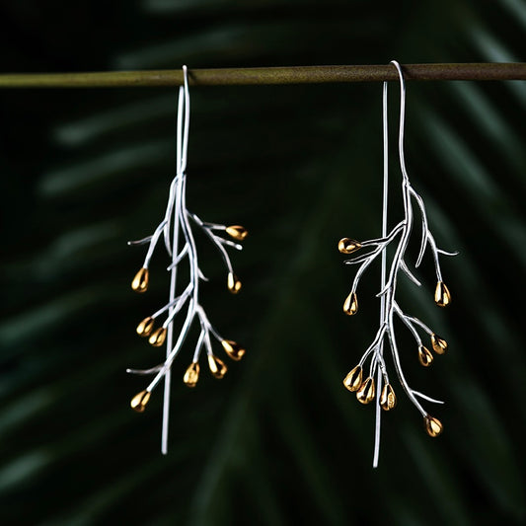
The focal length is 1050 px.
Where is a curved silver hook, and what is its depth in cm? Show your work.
Pixel: (401, 118)
Opposite edges: (396, 60), (404, 178)
Apparent span = sqrt((404 - 396)^2 + (178 - 60)^2) = 118 px
True span ≈ 1.7 cm
Distance from the camera = focal length * true span / apparent span = 1050 * 1.7 / 118 = 15.1 cm
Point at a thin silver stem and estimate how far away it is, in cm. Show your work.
Pixel: (382, 268)
Opposite edges: (376, 467), (385, 82)
Apparent span = sqrt((385 - 376)^2 + (467 - 82)^2) = 385 px
True span ≈ 5.8 cm
Distance from the camera = focal length * true span / apparent span = 1050 * 5.8 / 385 = 15.8 cm
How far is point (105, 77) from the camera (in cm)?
14.6
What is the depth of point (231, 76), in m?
0.144
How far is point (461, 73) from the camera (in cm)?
14.4
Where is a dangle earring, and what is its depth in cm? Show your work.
Pixel: (388, 297)
Opposite edges: (376, 466), (400, 66)
Apparent span = sqrt((400 - 376)^2 + (466 - 66)^2) = 401 px
True span ≈ 5.9 cm
Distance from the camera = focal length * true span / apparent span = 1050 * 5.9 / 401 = 15.4 cm
